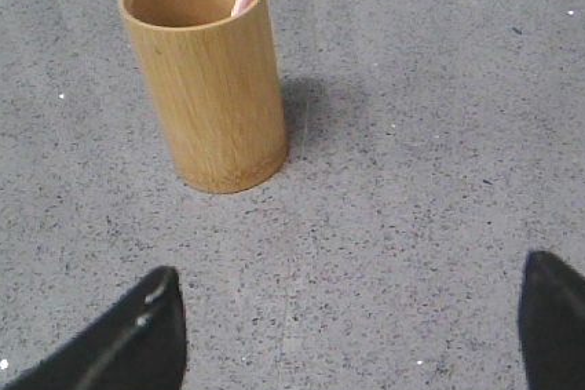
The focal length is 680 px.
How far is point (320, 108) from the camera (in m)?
0.500
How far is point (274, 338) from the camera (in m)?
0.363
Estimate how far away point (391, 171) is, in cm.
45.0
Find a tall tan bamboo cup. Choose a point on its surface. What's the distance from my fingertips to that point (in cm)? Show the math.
Where the fingertips would meet: pixel (363, 310), depth: about 11.7 cm
Tall tan bamboo cup: pixel (208, 65), depth: about 36.6 cm
Forward = object depth - fingertip depth = 36.6 - 11.7 = 24.9 cm
Right of the fingertips: about -7.8 cm
Down from the fingertips: about -6.4 cm
Distance = sqrt(forward^2 + right^2 + down^2) = sqrt(24.9^2 + (-7.8)^2 + (-6.4)^2) = 26.9 cm
